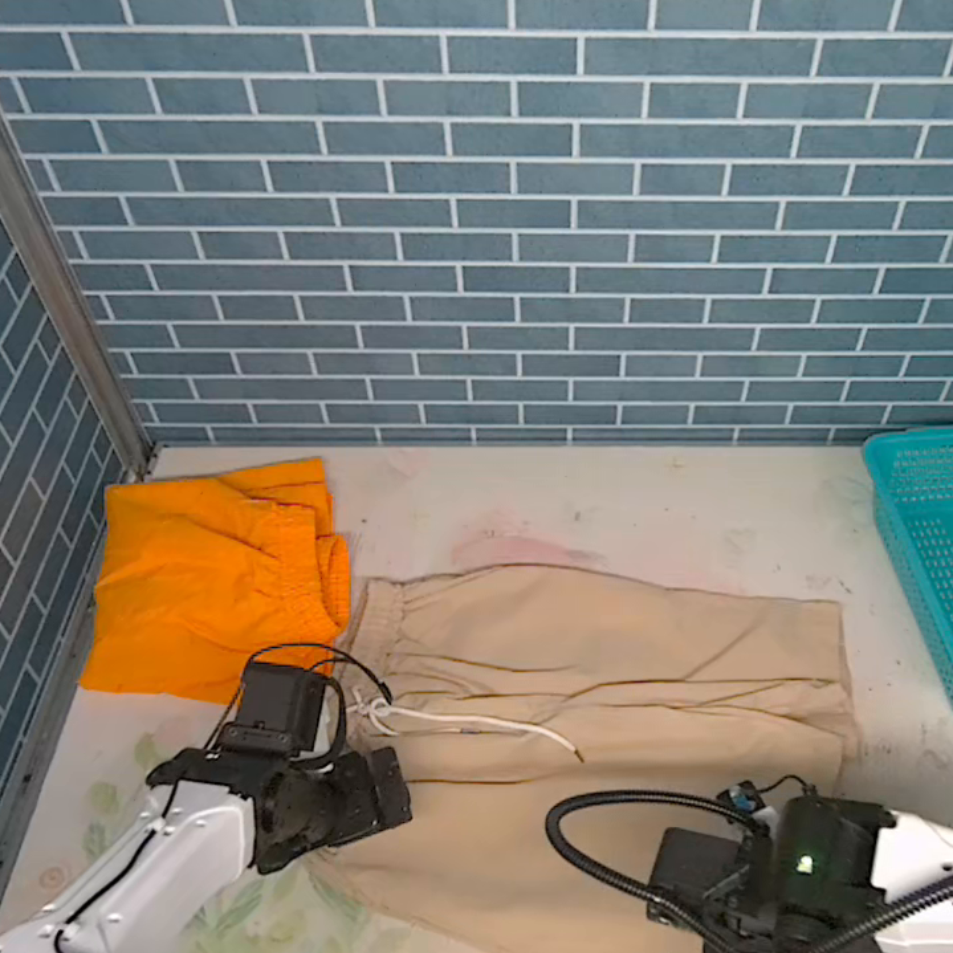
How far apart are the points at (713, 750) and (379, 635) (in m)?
0.37
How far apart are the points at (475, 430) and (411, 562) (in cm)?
22.9
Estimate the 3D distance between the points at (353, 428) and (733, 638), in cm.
56.5
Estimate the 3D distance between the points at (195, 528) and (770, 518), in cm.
66.8
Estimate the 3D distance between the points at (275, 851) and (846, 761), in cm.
53.5
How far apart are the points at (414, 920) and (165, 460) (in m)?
0.71
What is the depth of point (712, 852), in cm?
60.8
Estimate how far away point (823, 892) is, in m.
0.53
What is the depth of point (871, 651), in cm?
106.1
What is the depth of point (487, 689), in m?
0.99
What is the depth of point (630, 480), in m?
1.23
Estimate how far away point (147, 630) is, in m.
1.02
